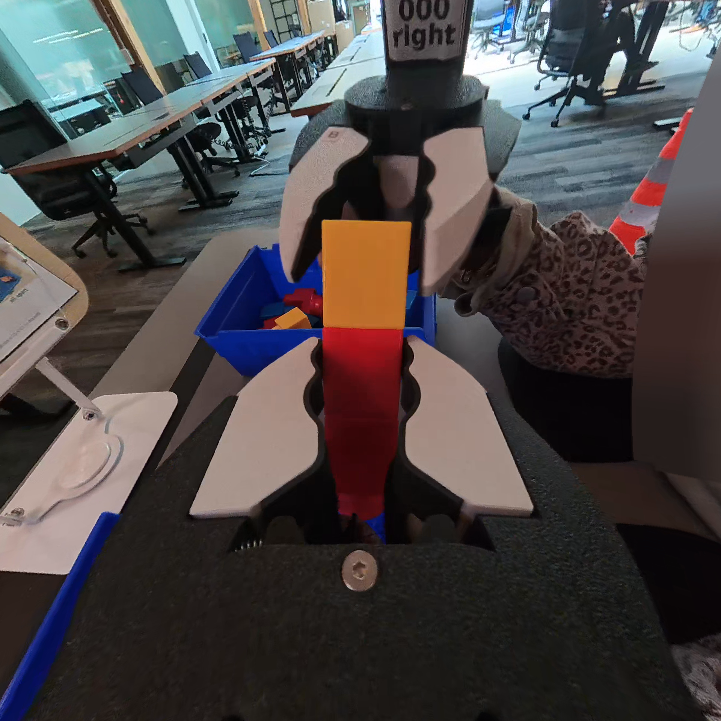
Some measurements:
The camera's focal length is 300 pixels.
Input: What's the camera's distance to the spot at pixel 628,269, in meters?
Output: About 0.281 m from the camera.
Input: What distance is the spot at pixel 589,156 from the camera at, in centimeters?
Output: 228.4 cm.
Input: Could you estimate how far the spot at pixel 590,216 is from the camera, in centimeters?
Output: Depth: 178.8 cm.
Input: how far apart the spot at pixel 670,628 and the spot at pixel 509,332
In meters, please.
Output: Just about 0.247 m.
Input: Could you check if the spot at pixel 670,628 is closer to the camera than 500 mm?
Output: Yes
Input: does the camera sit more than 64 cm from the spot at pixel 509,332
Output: No
